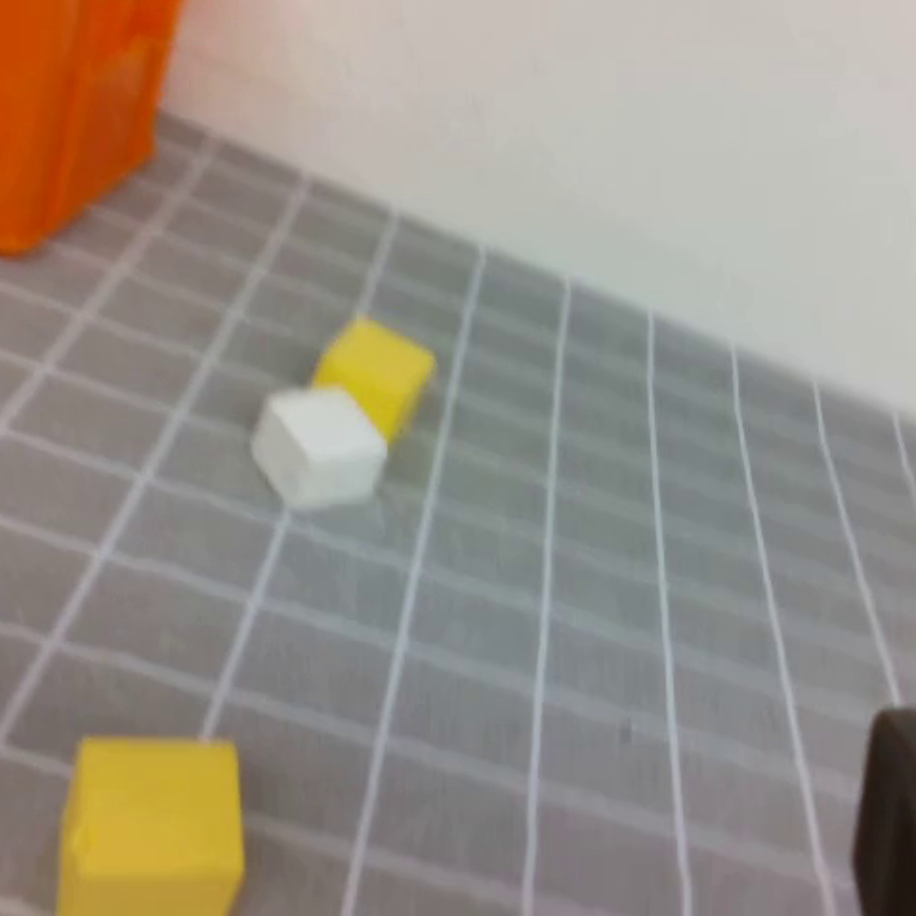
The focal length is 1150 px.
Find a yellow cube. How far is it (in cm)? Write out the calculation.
Location: (382, 367)
Opposite edges: (335, 342), (416, 402)
Span in the image = √((416 − 335)² + (402 − 342)²) = 101 px
Physical span ≈ 3.8 cm
Distance from the camera = focal length × physical span / span in the image = 1150 × 3.8 / 101 = 43.3 cm
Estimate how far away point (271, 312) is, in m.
0.505
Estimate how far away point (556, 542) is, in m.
0.455
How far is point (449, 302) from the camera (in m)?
0.570
